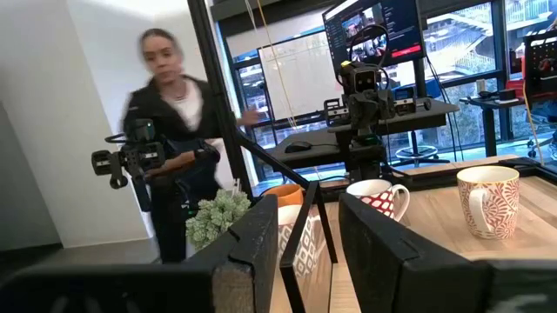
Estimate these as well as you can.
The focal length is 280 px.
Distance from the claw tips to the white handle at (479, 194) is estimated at 0.448m.
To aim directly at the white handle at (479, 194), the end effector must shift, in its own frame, down.
